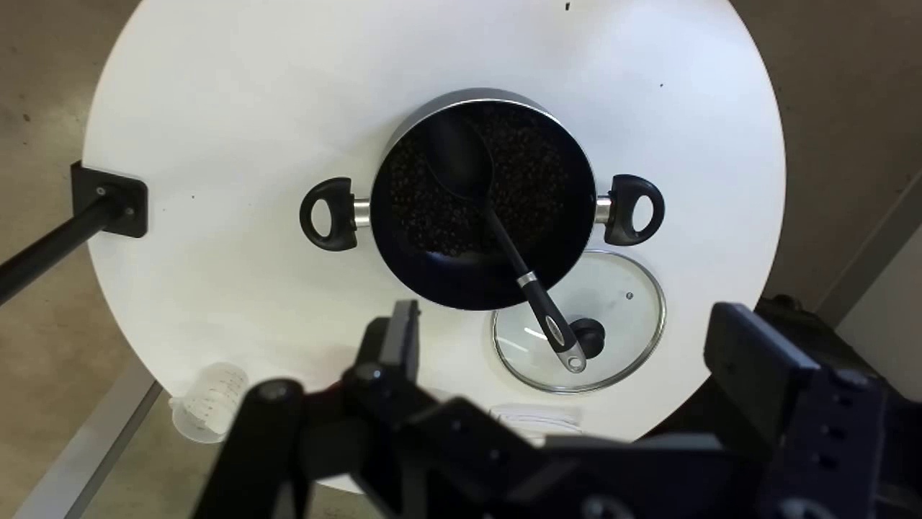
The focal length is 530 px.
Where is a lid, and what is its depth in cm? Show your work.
Location: (606, 296)
Endpoints: (514, 375), (655, 280)
Span in pixels = sqrt((655 - 514)^2 + (375 - 280)^2) = 170 px
True span: about 24.3 cm
Depth = focal length * true span / span in pixels = 530 * 24.3 / 170 = 75.8 cm
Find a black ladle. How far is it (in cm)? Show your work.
Location: (456, 152)
Endpoints: (433, 114), (577, 372)
Span in pixels = sqrt((577 - 433)^2 + (372 - 114)^2) = 295 px
True span: about 33.9 cm
Depth = focal length * true span / span in pixels = 530 * 33.9 / 295 = 60.9 cm
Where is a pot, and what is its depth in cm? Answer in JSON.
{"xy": [465, 282], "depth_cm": 68.1}
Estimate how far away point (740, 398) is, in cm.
14.3
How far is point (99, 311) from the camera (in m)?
1.649
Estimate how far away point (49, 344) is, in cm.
169.3
